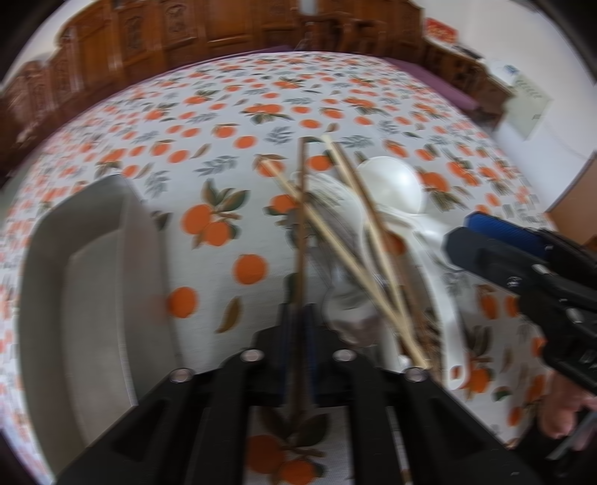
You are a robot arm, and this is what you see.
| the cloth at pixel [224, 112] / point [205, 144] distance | 72 millimeters |
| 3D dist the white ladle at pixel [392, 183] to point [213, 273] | 146 millimeters |
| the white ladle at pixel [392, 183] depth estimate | 163 millimeters |
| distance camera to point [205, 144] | 203 millimeters |
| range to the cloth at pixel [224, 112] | 236 millimeters |
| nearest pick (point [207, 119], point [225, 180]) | Point [225, 180] |
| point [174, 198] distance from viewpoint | 168 millimeters |
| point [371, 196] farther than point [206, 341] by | 43 millimeters |
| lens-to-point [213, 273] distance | 140 millimeters |
